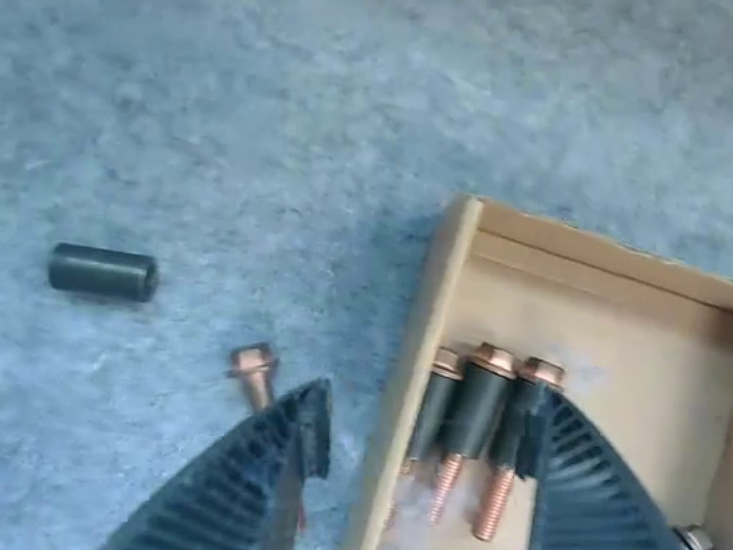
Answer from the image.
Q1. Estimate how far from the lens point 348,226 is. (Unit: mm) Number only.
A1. 248

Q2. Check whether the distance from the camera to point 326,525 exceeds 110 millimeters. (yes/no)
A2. yes

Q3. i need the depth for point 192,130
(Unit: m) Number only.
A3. 0.245

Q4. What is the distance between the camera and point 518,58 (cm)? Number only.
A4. 25.7

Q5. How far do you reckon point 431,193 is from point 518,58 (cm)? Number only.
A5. 6.9

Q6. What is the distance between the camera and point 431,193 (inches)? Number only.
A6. 9.9

